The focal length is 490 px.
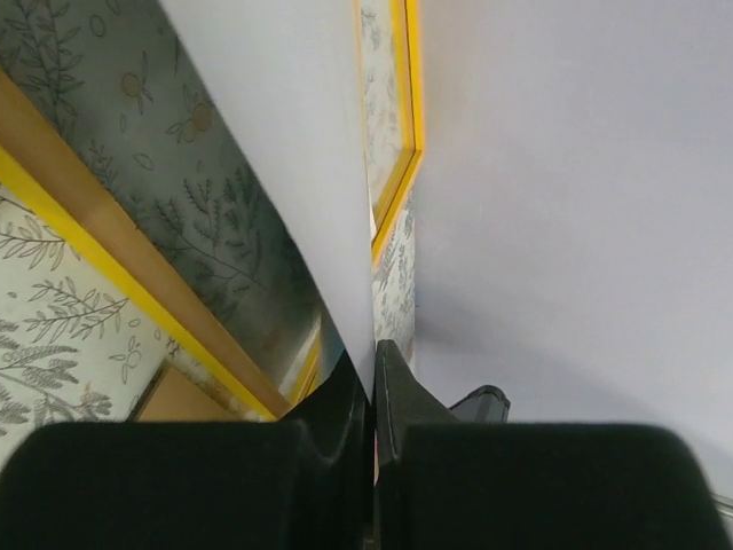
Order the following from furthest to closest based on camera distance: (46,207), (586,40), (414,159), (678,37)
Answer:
(414,159) > (586,40) > (678,37) > (46,207)

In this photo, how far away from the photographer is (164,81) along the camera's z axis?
20.0 centimetres

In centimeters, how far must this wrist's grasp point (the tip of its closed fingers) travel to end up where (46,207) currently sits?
11.3

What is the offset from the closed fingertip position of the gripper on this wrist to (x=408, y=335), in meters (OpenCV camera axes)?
(0.068, 0.081, 0.677)

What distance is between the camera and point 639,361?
71.2 cm

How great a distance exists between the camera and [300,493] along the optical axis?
37 millimetres

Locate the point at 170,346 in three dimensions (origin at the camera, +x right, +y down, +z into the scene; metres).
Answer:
(-0.097, 0.035, 0.245)

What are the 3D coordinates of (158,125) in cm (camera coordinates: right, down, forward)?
(-8.5, -6.1, 20.3)

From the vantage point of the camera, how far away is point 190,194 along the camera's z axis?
23.2 centimetres

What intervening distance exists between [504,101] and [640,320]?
14.28 inches

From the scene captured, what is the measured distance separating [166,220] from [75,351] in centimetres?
6.6

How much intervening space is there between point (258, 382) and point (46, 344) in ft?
0.489

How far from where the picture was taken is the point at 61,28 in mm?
156

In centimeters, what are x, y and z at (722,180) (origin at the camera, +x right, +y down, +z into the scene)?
(34.4, -9.1, 46.2)

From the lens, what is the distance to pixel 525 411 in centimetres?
96.3

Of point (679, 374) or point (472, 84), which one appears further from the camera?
point (679, 374)

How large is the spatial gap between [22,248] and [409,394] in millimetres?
142

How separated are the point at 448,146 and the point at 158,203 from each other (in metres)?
0.409

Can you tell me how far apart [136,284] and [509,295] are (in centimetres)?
59.7

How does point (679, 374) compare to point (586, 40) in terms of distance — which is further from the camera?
point (679, 374)

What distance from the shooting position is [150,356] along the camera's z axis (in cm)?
23.3

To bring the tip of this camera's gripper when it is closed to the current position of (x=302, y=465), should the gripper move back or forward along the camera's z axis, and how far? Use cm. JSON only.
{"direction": "back", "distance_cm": 11.1}

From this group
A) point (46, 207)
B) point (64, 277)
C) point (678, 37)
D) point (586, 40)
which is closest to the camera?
point (46, 207)

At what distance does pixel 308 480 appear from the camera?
0.041m

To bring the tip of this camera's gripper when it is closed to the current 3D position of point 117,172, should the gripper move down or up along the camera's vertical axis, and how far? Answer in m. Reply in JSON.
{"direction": "up", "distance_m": 0.059}

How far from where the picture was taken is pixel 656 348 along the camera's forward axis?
67.7 cm

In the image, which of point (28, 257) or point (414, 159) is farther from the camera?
point (414, 159)
